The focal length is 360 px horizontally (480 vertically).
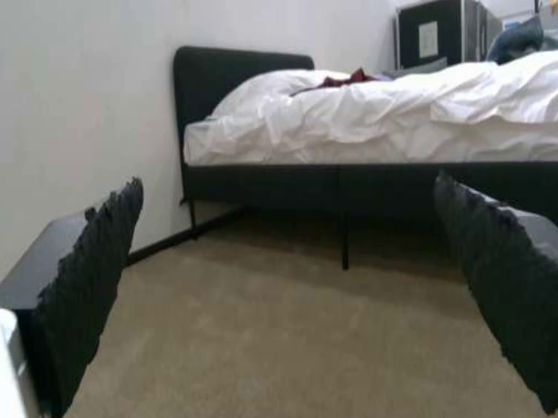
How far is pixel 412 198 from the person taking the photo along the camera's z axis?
1.31m

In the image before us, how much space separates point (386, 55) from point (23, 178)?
424.1 centimetres

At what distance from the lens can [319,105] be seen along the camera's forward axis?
4.861ft

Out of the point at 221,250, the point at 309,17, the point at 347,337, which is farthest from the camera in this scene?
the point at 309,17

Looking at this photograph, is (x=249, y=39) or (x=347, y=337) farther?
(x=249, y=39)

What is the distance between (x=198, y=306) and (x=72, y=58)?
103.1 cm

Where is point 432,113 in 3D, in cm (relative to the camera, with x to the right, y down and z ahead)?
(50.6, -23.7, 120.9)

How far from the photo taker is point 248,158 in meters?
1.73

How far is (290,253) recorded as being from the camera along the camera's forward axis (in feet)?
5.68

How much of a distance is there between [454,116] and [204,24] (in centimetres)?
158.2

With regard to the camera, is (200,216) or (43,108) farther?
(200,216)

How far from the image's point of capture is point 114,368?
41.78 inches

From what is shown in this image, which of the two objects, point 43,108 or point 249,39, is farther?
point 249,39

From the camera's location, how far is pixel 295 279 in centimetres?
147.7

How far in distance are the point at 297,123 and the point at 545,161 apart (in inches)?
33.17

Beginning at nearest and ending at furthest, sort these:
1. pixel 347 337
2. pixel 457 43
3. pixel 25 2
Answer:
pixel 347 337 < pixel 25 2 < pixel 457 43

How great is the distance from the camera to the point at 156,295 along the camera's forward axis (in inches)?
58.24

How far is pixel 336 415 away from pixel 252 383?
236mm

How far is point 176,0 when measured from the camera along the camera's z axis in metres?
2.02

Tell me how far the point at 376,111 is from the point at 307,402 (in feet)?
2.68

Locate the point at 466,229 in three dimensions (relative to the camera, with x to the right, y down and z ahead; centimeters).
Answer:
(5.8, 0.5, 11.4)

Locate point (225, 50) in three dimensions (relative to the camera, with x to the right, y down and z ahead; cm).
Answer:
(-34.6, -76.5, 227.5)

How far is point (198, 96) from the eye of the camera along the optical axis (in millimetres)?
2107
